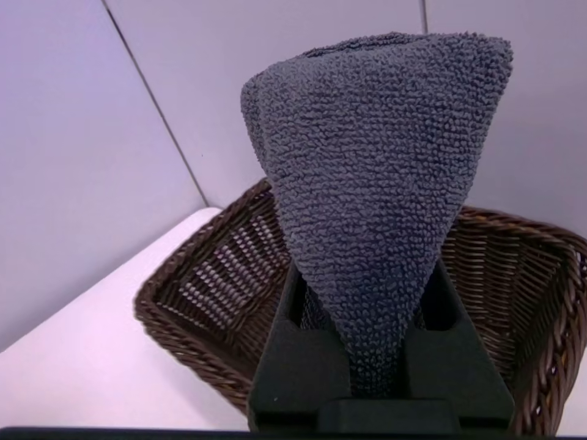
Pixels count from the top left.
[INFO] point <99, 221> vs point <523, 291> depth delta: 27.9 cm
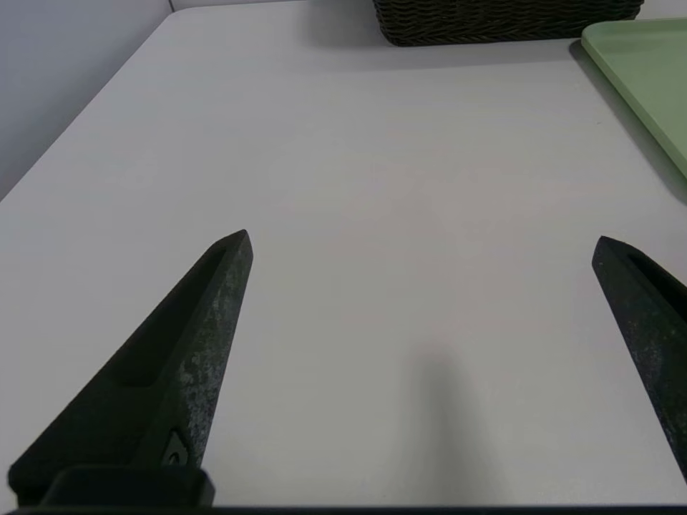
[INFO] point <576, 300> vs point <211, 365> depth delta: 10.6 cm
